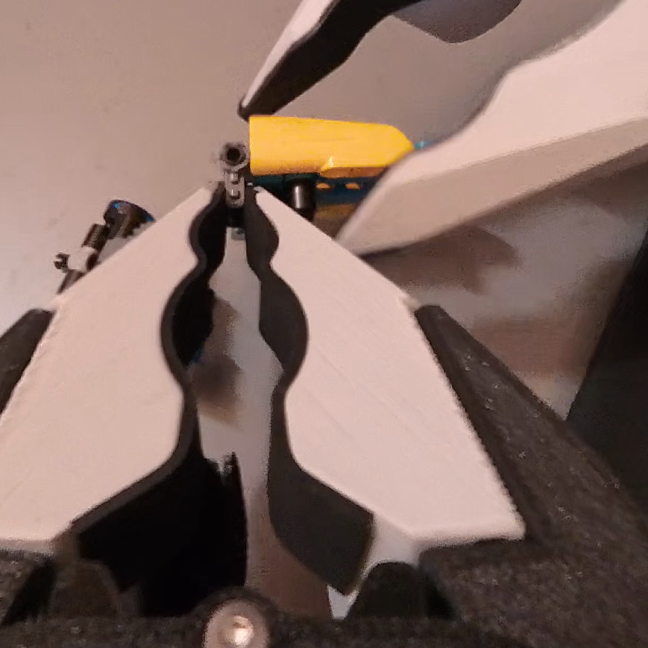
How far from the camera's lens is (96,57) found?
20.0 cm

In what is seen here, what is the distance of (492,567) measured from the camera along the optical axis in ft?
0.222

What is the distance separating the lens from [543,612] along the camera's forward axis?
0.065 m

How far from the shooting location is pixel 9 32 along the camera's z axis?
0.199 meters

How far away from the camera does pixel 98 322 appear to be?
88 mm

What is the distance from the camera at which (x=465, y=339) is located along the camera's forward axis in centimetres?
9.4
